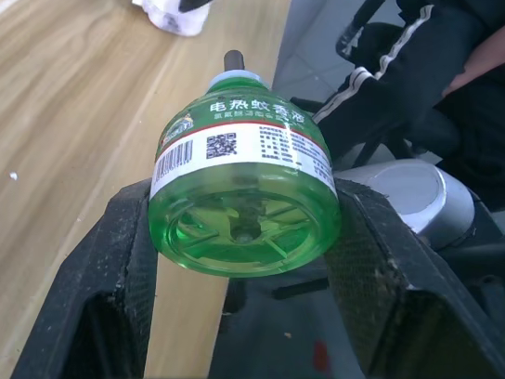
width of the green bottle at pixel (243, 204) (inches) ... 1.9
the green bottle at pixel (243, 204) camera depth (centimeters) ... 7.3
